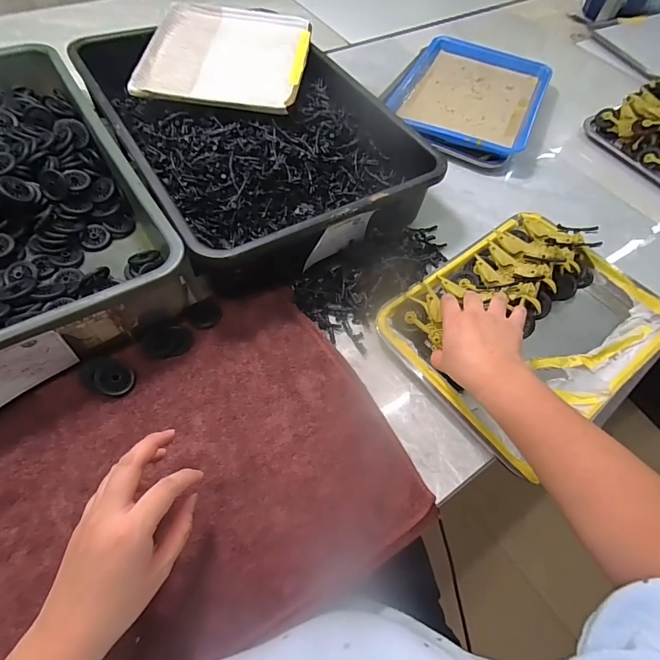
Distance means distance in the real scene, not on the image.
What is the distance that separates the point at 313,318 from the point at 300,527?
235mm

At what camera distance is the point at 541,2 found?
1.15 m

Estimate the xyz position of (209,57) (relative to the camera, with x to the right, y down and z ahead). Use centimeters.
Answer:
(-19.3, -43.7, 64.6)

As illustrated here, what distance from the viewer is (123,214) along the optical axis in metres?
0.56

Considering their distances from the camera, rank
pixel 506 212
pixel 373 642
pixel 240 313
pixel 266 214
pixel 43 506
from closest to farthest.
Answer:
pixel 373 642 → pixel 43 506 → pixel 240 313 → pixel 266 214 → pixel 506 212

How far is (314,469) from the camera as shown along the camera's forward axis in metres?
0.41

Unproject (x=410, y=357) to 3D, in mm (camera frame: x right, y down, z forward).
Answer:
(94, 32, 471)

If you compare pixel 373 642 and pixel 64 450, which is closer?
pixel 373 642

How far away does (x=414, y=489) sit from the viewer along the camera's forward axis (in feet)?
1.33

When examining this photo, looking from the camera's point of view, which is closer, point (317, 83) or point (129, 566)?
point (129, 566)

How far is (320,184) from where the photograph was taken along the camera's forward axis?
2.009 ft

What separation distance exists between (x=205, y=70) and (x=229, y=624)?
72.7cm

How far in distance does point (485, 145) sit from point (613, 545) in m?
0.61

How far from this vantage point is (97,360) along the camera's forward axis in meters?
0.44

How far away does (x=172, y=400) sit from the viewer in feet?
1.43

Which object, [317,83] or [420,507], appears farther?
[317,83]

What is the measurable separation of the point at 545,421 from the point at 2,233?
64.5 centimetres

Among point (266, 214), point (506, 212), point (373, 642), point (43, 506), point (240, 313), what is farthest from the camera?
point (506, 212)

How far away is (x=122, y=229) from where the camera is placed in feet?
1.81

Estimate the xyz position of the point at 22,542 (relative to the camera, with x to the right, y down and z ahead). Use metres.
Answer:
(-0.274, 0.189, 0.358)

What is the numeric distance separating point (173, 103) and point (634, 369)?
0.72 metres

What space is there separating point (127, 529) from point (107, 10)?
1.14 m

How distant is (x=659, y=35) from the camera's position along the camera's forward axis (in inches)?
41.18
